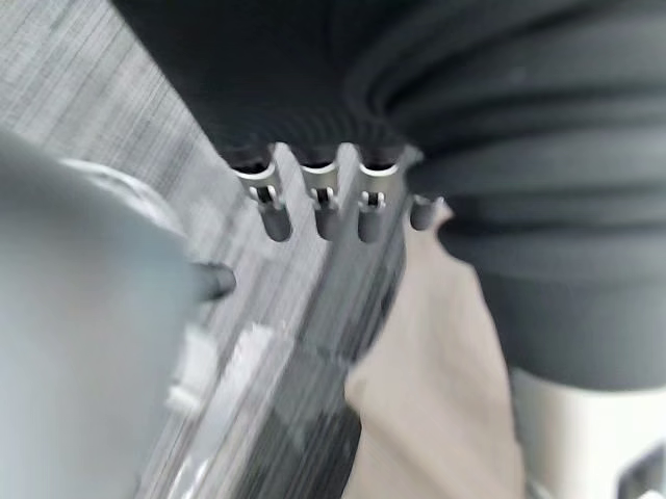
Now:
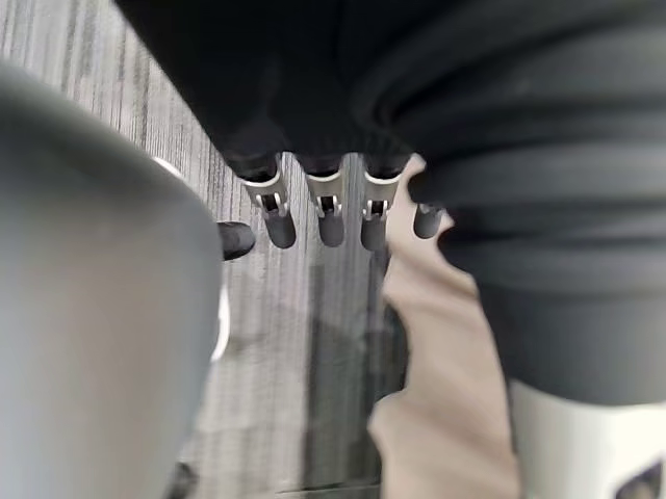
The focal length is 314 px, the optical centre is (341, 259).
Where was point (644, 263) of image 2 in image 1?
moved
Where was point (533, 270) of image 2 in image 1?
on the gripper
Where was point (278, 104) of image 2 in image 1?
on the gripper
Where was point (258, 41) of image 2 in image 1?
on the gripper
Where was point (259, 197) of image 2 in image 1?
on the gripper
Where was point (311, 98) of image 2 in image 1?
on the gripper
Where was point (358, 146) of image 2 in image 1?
on the gripper
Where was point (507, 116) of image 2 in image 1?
on the gripper
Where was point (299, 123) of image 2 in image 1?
on the gripper
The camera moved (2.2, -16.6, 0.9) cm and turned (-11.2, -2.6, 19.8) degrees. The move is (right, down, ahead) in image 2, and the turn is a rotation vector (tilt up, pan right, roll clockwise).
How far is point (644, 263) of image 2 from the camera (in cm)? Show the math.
Same point in image 1: it moved, so can't triangulate
Depth ≈ 5.2 cm
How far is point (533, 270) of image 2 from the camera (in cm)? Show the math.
Same point in image 1: it moves with the camera, so can't triangulate
Depth ≈ 5.8 cm
